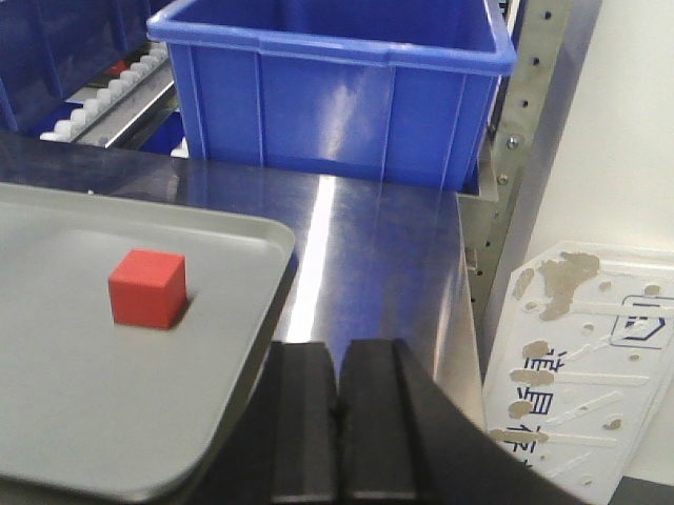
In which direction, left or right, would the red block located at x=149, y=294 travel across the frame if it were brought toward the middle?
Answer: right
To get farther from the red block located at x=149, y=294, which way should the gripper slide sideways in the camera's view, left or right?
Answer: right
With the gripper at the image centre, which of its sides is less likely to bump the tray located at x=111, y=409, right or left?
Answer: right
